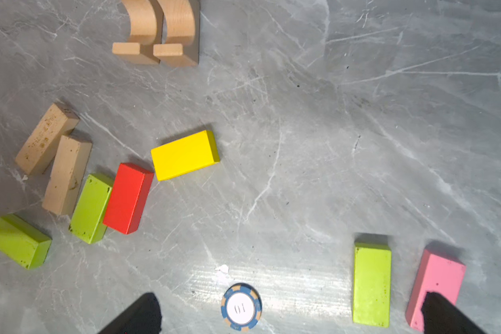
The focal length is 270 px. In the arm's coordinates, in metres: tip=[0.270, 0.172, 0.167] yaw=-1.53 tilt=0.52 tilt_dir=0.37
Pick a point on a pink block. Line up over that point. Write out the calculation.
Pink block: at (438, 281)
Spot straight below the gripper: (318, 217)
Error right in the image ≈ 0.098 m
Error up in the image ≈ -0.043 m
Image right, in the arm's axes = (cos(yaw), sin(yaw)) = (cos(-1.53), sin(-1.53)) = (0.041, -0.999)
Image up, in the arm's axes = (-sin(yaw), cos(yaw)) = (0.999, 0.041)
Move = error right × image right + error up × image up = 0.098 × (0.041, -0.999) + (-0.043) × (0.999, 0.041) = (-0.039, -0.100) m
Goal = tip + move = (0.270, 0.172) + (-0.039, -0.100) = (0.231, 0.072) m
Length of the move = √((-0.039)² + (-0.100)²) = 0.107 m
Lined up to begin with (within 0.02 m)? 0.107 ≥ 0.02, so no
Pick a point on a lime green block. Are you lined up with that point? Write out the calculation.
Lime green block: at (371, 283)
Spot straight below the gripper: (318, 217)
Error right in the image ≈ 0.046 m
Error up in the image ≈ -0.048 m
Image right, in the arm's axes = (cos(yaw), sin(yaw)) = (cos(-1.53), sin(-1.53)) = (0.041, -0.999)
Image up, in the arm's axes = (-sin(yaw), cos(yaw)) = (0.999, 0.041)
Move = error right × image right + error up × image up = 0.046 × (0.041, -0.999) + (-0.048) × (0.999, 0.041) = (-0.046, -0.048) m
Goal = tip + move = (0.270, 0.172) + (-0.046, -0.048) = (0.224, 0.124) m
Length of the move = √((-0.046)² + (-0.048)²) = 0.066 m
Lined up (within 0.02 m)? 0.066 ≥ 0.02, so no
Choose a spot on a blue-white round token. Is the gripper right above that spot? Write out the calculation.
Blue-white round token: at (241, 306)
Spot straight below the gripper: (318, 217)
Error right in the image ≈ -0.072 m
Error up in the image ≈ -0.081 m
Image right, in the arm's axes = (cos(yaw), sin(yaw)) = (cos(-1.53), sin(-1.53)) = (0.041, -0.999)
Image up, in the arm's axes = (-sin(yaw), cos(yaw)) = (0.999, 0.041)
Move = error right × image right + error up × image up = -0.072 × (0.041, -0.999) + (-0.081) × (0.999, 0.041) = (-0.084, 0.069) m
Goal = tip + move = (0.270, 0.172) + (-0.084, 0.069) = (0.186, 0.241) m
Length of the move = √((-0.084)² + 0.069²) = 0.109 m
Lined up (within 0.02 m)? 0.109 ≥ 0.02, so no
